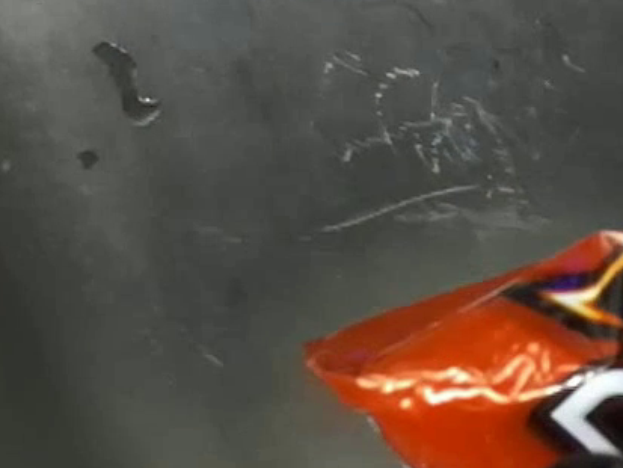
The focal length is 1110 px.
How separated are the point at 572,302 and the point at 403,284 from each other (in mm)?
267

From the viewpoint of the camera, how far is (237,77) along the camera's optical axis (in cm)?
42.0

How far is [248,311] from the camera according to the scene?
46.1 centimetres

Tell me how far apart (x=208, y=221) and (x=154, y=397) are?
0.090 meters

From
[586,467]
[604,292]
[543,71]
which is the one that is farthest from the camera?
[543,71]

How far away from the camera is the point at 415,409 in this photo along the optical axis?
169 millimetres

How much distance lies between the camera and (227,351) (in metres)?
0.472

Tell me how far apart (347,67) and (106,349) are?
167 millimetres

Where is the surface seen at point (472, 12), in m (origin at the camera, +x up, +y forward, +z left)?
(0.075, 0.374, -0.054)

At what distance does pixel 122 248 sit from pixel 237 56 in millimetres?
98

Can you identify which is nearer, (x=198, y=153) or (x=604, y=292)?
(x=604, y=292)

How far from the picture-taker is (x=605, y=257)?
0.162 m

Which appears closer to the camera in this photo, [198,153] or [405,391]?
[405,391]

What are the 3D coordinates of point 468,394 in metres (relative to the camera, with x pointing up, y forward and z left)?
(-0.024, 0.165, -0.023)

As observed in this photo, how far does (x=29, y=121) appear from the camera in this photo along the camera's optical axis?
45.6 cm

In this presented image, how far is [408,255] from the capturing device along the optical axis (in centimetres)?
42.2

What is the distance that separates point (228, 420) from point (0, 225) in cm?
11.8

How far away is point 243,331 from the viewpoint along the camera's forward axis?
1.526 ft

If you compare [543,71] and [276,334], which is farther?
[276,334]

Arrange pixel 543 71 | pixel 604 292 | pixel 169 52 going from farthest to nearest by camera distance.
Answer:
pixel 169 52
pixel 543 71
pixel 604 292

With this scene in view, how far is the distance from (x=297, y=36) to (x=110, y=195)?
0.347ft

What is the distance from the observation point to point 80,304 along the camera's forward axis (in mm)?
480

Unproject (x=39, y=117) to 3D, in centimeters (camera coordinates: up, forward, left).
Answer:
(4.3, 45.5, 9.9)
